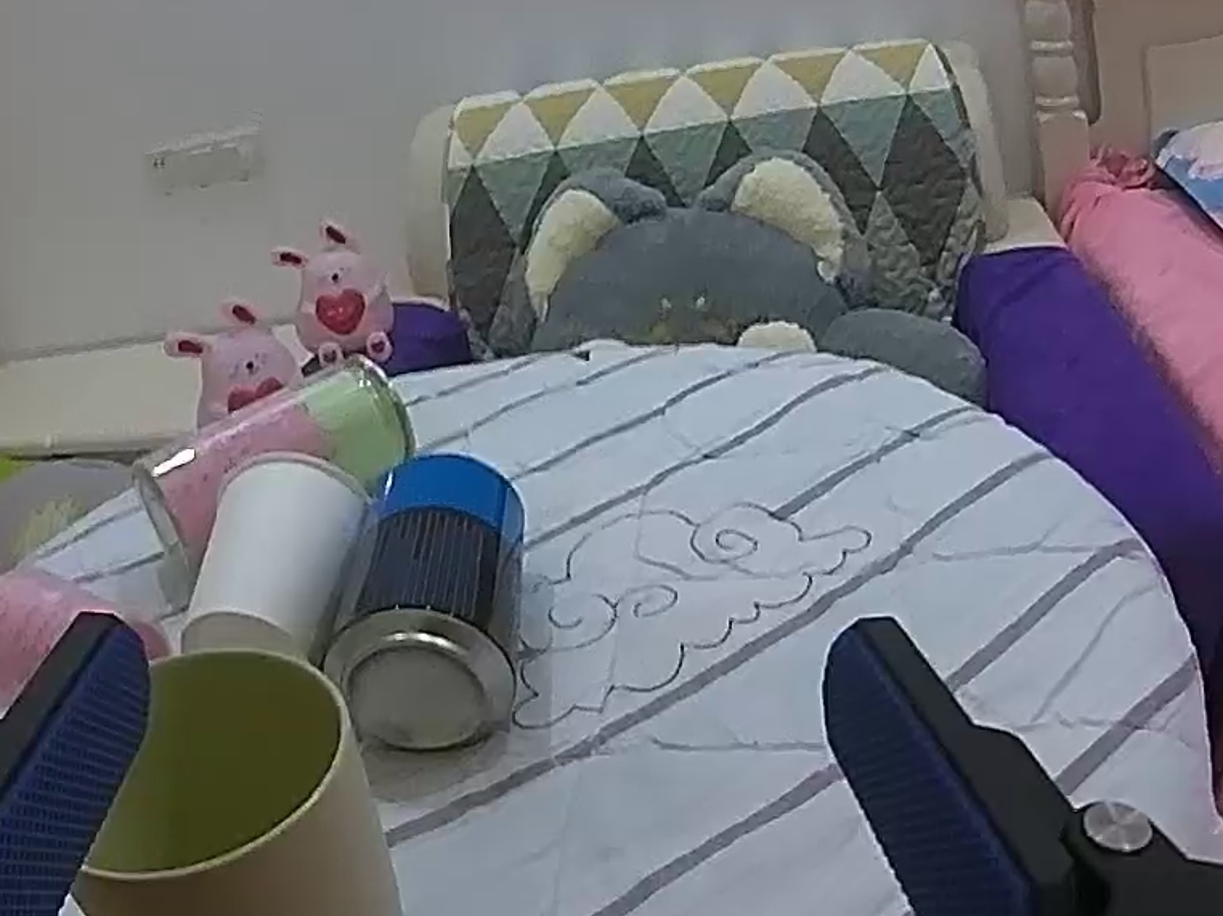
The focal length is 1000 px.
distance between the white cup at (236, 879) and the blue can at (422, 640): 14.1 cm
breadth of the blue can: 5.6 cm
